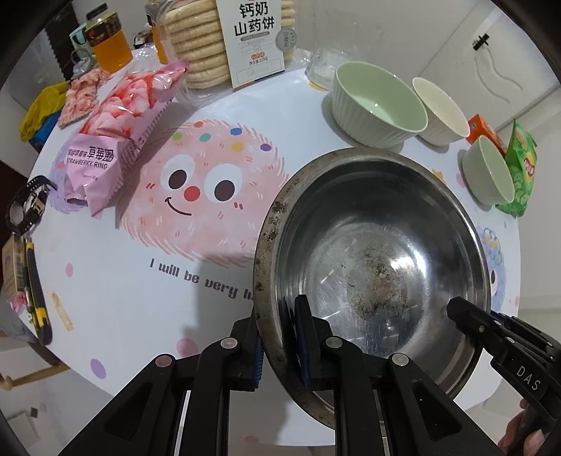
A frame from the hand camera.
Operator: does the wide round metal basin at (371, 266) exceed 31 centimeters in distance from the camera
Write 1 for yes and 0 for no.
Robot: 0
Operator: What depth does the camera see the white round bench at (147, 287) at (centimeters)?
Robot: 17.3
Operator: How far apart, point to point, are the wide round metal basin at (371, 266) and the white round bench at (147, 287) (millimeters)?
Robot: 201
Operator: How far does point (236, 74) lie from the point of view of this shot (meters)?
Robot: 0.197
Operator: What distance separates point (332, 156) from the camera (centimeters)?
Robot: 12.2
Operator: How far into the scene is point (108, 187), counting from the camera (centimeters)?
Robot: 13.9
